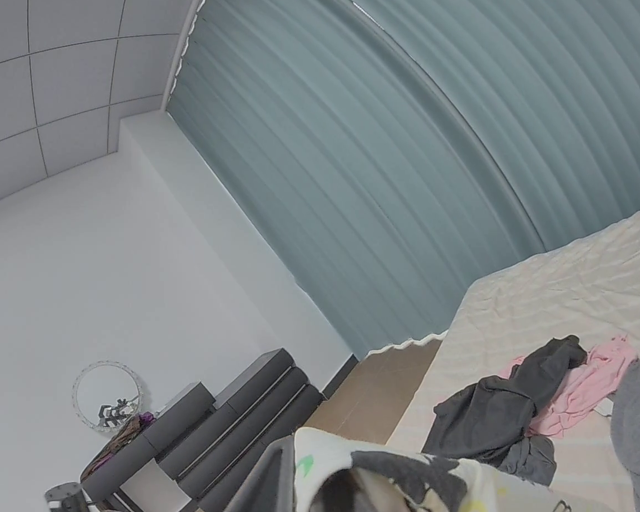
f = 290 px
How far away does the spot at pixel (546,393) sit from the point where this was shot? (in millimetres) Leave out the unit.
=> 415
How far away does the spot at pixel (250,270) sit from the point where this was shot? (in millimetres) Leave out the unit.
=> 2181
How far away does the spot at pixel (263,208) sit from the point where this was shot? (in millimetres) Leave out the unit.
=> 2243
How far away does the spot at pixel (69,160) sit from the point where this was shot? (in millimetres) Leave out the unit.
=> 1910
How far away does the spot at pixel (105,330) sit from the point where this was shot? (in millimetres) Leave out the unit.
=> 1682
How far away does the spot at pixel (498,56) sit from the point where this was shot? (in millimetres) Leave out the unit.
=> 1007
